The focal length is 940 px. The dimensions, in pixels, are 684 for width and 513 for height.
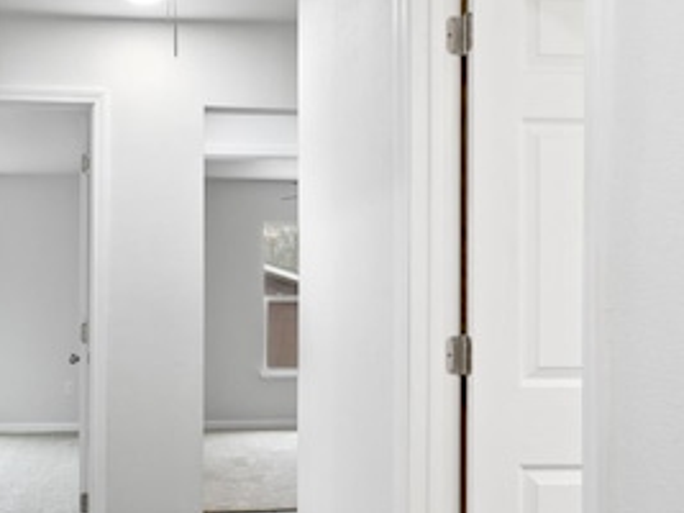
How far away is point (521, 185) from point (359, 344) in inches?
26.0

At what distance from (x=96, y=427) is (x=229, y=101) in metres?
1.60

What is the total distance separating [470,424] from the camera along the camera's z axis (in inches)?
91.0

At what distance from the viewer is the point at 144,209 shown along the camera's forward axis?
4164mm

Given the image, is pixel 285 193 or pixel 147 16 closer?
pixel 147 16

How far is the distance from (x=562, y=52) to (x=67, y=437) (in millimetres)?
7428

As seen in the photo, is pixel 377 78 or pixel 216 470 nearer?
pixel 377 78

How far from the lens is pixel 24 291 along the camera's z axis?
351 inches

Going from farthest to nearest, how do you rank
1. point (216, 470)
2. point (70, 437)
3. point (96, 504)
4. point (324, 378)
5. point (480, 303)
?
point (70, 437) → point (216, 470) → point (96, 504) → point (324, 378) → point (480, 303)

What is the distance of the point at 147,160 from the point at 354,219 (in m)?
1.66

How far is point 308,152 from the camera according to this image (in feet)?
11.3

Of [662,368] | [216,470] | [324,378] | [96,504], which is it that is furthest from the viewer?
[216,470]

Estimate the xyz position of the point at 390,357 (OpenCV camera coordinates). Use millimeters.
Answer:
(117, 259, 2408)

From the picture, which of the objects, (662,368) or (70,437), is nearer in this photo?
(662,368)

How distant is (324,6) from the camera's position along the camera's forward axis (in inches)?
130

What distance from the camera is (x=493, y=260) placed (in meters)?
2.35

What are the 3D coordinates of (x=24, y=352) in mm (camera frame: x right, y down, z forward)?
(-3165, 949, 8956)

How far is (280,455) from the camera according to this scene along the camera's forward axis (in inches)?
308

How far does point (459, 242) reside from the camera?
2.35 m

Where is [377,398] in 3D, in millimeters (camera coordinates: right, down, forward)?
(90, 382, 2524)

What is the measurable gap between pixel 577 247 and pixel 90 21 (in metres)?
2.65

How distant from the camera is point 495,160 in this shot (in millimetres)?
2370

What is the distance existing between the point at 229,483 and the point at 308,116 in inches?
154
